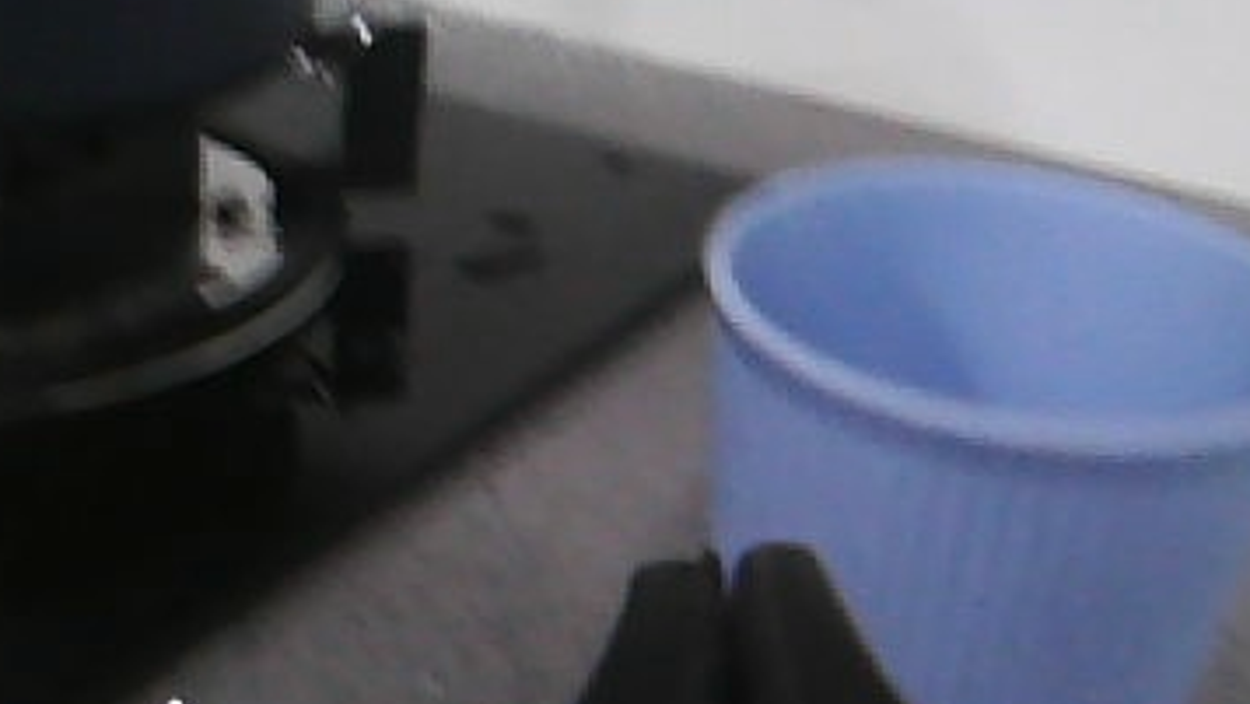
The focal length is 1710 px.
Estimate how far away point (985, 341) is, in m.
0.252
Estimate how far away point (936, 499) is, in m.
0.192
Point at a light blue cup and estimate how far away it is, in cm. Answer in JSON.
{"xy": [1017, 390], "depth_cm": 25.0}
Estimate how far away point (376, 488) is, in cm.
34.8
